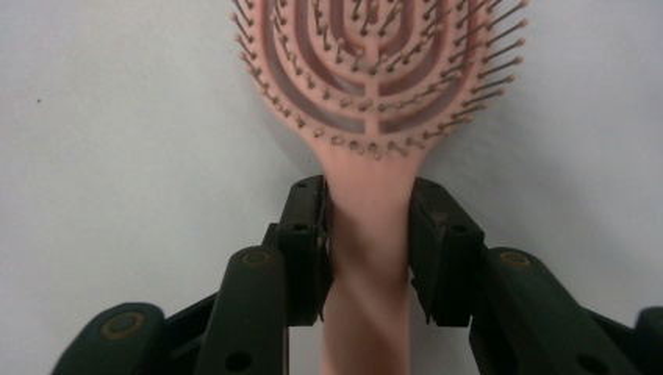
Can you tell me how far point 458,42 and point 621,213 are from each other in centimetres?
8.1

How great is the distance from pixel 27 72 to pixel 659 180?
197 mm

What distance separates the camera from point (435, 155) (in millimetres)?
105

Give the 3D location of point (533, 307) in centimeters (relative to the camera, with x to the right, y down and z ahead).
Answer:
(3.3, 2.0, 5.6)

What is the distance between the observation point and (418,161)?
0.080 meters

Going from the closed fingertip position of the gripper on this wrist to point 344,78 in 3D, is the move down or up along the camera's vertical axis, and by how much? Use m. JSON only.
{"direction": "up", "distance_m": 0.031}

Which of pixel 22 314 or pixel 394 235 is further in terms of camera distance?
pixel 22 314

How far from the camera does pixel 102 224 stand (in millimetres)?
108

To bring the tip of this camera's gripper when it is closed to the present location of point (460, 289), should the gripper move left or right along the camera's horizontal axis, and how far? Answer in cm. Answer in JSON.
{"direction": "right", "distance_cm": 1.8}

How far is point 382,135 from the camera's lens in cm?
7.8

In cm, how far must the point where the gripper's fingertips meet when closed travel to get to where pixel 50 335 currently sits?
11.2

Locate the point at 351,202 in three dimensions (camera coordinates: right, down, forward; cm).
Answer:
(0.5, 0.4, 8.0)

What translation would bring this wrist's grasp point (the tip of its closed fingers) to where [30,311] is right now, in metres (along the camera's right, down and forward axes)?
(-0.109, 0.035, 0.000)

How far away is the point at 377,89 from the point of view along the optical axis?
0.254 feet

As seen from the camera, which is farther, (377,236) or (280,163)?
(280,163)

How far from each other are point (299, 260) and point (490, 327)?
4.0 cm

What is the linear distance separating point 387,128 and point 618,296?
10.1 centimetres

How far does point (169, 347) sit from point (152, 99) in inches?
2.95

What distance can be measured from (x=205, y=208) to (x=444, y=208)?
0.072m

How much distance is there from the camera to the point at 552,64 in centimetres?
10.2

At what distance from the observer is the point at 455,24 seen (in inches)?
3.02

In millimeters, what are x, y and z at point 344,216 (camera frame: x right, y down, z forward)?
(3, 7, 81)

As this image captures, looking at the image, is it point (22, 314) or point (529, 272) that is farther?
point (22, 314)

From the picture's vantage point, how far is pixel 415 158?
8.0 cm

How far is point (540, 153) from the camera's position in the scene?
0.105 meters
